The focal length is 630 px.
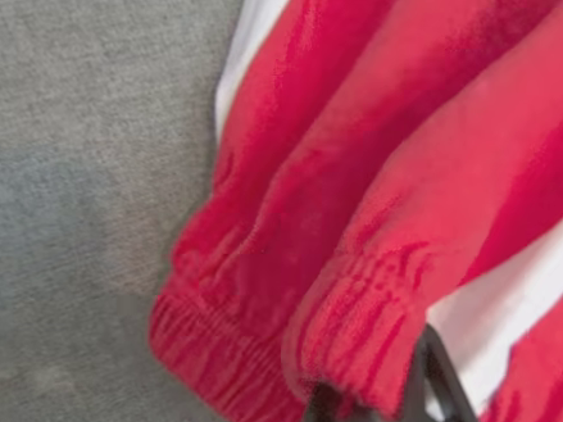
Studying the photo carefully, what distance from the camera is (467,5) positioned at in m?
0.187

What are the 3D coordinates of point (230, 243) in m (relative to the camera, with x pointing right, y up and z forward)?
(-0.012, -0.008, 0.163)

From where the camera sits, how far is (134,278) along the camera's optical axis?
17.1 centimetres

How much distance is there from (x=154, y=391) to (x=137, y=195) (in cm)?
5.1

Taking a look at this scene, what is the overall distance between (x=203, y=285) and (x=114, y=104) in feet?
0.169

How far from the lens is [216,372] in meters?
0.150

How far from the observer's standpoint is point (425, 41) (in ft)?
0.585

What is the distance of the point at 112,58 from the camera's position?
17.3 centimetres

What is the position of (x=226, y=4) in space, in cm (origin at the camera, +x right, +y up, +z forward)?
(-1.4, 5.7, 18.6)

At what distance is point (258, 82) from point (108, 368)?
0.277 feet

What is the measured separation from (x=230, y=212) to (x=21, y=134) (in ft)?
0.169

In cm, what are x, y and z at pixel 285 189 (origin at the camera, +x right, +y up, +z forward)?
(0.1, 0.5, 16.0)

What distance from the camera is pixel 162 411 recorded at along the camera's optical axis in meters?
0.172

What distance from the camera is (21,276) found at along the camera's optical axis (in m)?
0.162

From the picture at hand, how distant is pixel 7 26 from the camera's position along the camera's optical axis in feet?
0.542

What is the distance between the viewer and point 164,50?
0.585 ft
